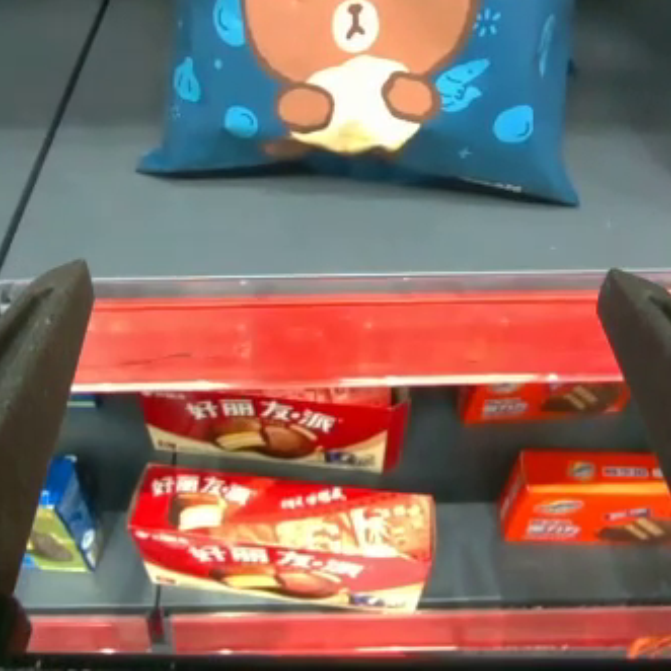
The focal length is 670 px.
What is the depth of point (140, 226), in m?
0.297
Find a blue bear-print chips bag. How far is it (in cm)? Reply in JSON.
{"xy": [376, 51], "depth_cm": 26.0}
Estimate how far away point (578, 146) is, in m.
0.341
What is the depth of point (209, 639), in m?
0.599
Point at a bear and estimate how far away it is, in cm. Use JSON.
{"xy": [357, 5], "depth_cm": 25.1}
